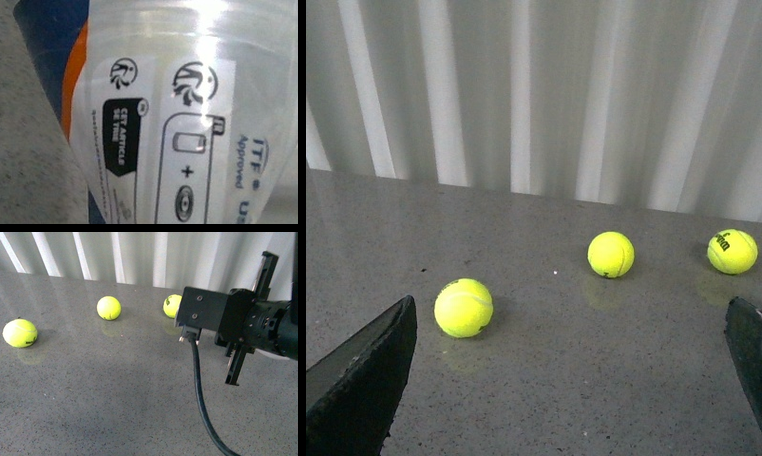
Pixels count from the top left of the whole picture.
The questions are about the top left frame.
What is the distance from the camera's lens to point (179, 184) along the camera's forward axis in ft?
0.201

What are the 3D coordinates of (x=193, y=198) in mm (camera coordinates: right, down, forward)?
(6, 12, 61)

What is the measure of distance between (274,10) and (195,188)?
1.19 inches

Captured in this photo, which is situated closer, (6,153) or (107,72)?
(107,72)

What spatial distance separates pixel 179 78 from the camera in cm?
6.3

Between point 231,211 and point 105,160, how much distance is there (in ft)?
0.066

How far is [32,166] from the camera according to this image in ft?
0.869

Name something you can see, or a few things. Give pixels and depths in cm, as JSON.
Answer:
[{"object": "tennis can", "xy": [188, 106], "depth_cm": 6.3}]

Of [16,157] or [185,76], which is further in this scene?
[16,157]

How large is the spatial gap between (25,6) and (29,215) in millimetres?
207

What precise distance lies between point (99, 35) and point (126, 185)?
0.93 inches

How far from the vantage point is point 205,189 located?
62 millimetres

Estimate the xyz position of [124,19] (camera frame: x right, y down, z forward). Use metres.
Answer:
(-0.004, -0.014, 0.067)

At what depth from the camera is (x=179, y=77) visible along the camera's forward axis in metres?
0.063

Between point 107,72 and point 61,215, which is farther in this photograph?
point 61,215

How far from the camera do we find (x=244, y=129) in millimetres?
65

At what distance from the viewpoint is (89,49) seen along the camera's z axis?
6.8 cm

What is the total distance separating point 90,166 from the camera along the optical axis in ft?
0.223
